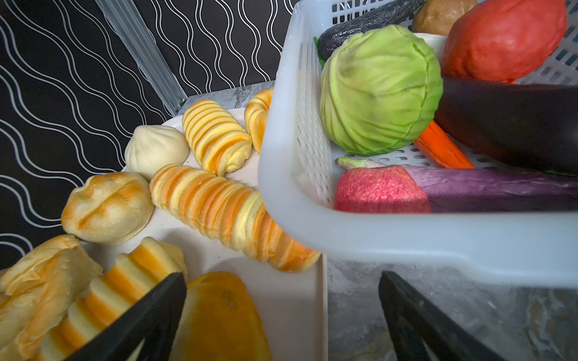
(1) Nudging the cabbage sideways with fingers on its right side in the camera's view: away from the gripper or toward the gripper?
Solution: toward the gripper
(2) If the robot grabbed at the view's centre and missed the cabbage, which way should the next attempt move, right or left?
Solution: right
